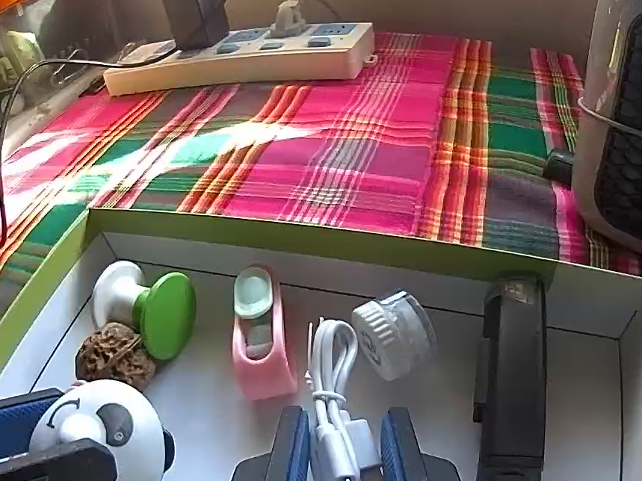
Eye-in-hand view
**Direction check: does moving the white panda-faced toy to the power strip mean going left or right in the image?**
right

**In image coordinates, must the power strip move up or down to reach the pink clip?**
down

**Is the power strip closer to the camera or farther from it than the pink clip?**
farther

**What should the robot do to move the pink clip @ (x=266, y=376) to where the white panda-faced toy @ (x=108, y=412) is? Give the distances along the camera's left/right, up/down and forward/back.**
left 1.7in, then down 0.3in, then back 1.2in

